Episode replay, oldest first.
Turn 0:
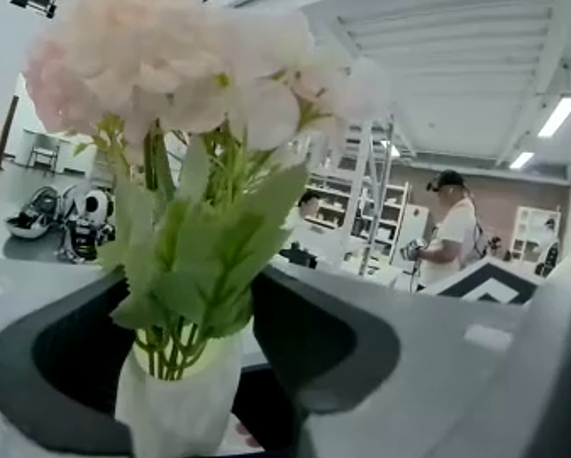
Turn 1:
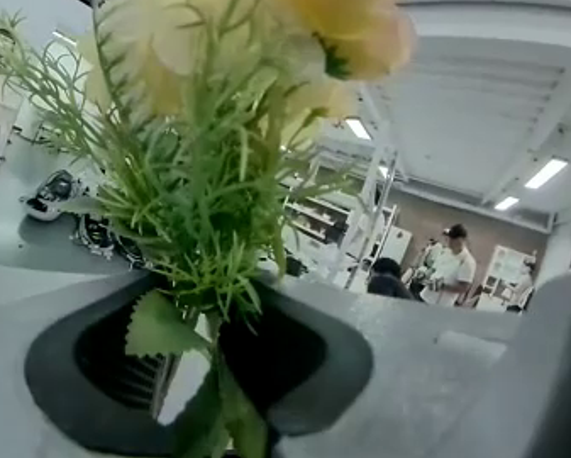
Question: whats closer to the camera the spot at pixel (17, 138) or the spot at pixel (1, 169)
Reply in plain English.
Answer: Looking at the spot at pixel (17, 138) and the spot at pixel (1, 169), what sits nearer the lens is the spot at pixel (1, 169).

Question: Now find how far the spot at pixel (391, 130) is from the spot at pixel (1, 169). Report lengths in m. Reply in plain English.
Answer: The spot at pixel (1, 169) and the spot at pixel (391, 130) are 5.51 meters apart.

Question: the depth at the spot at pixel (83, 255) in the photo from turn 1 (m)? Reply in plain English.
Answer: The range from the camera to the spot at pixel (83, 255) in the photo from turn 1 is 1.60 meters.

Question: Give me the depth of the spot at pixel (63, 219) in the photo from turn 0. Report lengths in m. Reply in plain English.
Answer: The scene depth at the spot at pixel (63, 219) in the photo from turn 0 is 1.81 meters.

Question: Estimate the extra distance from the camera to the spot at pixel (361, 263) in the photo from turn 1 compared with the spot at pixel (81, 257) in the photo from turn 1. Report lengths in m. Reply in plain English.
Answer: With the spot at pixel (81, 257) in the photo from turn 1 set to zero depth, the spot at pixel (361, 263) in the photo from turn 1 sits at 0.74 meters.

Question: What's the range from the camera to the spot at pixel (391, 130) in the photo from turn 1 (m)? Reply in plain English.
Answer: Seen from the camera, the spot at pixel (391, 130) in the photo from turn 1 lies at a depth of 4.10 meters.

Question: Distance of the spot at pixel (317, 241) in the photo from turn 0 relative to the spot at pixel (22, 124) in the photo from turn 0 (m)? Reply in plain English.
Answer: Taking depth into account, the spot at pixel (22, 124) in the photo from turn 0 and the spot at pixel (317, 241) in the photo from turn 0 are 5.21 meters apart.

